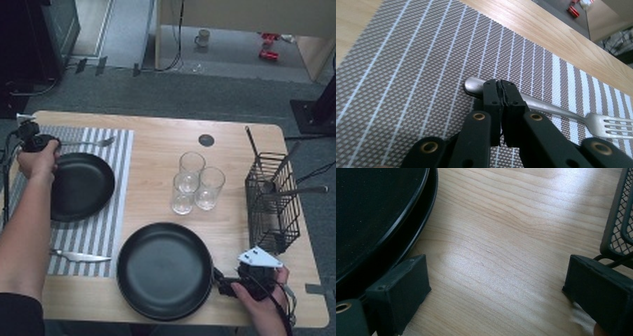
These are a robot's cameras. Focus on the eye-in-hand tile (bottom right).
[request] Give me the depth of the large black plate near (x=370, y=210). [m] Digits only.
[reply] 0.106
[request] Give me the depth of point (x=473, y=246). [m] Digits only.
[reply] 0.112
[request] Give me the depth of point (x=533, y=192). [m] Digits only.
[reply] 0.137
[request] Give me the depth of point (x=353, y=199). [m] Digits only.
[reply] 0.114
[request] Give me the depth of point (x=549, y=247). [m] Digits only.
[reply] 0.111
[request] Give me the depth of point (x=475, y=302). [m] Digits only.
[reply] 0.094
